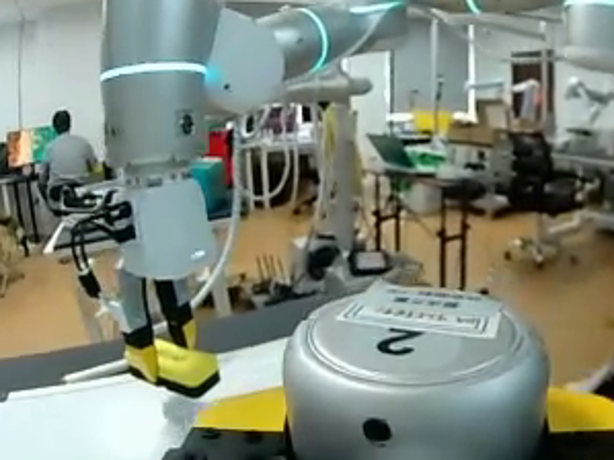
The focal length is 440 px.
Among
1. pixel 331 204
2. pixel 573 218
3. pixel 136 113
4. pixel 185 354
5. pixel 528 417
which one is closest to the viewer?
pixel 528 417

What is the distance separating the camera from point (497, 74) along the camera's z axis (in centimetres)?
447.6

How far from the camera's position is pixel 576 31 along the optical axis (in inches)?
17.48

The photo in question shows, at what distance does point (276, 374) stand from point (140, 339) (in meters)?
0.191

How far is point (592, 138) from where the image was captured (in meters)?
2.797

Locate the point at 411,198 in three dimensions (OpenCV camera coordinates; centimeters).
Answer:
(100.3, -30.5, 409.3)

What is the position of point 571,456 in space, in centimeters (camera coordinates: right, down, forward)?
(4.6, 4.4, 6.2)

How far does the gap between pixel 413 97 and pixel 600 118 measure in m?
2.332

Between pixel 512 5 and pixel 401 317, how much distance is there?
0.606m

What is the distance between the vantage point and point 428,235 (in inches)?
138.20

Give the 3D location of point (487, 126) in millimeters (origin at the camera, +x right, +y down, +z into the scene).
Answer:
(1719, -1011, 3858)

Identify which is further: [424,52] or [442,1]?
[424,52]

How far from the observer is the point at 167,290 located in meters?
0.441

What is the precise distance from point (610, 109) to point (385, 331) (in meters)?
3.808

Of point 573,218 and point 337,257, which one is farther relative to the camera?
point 573,218

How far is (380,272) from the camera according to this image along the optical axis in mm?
2053

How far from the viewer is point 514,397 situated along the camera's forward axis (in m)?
0.062

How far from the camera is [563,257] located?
2.717 meters

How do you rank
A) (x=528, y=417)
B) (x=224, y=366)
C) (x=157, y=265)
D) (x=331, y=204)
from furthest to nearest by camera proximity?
(x=331, y=204), (x=224, y=366), (x=157, y=265), (x=528, y=417)

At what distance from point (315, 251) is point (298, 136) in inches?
94.27

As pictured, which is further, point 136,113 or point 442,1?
point 442,1

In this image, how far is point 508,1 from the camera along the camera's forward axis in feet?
1.672

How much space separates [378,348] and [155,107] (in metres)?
0.305
